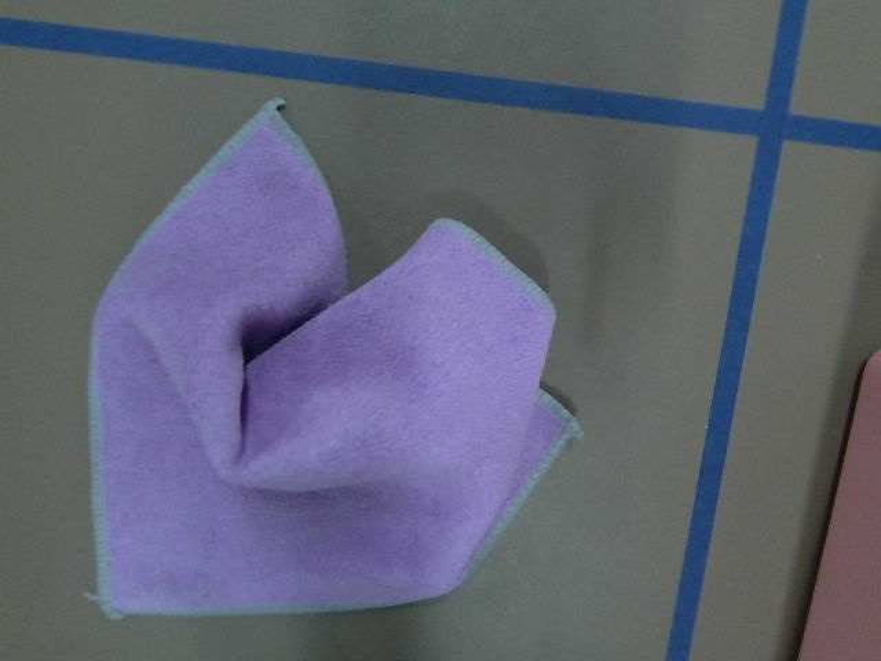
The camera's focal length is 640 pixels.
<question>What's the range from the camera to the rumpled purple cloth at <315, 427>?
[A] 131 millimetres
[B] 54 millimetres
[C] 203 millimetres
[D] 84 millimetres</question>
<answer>[C] 203 millimetres</answer>
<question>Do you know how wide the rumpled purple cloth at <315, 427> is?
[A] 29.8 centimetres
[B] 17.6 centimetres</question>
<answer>[B] 17.6 centimetres</answer>
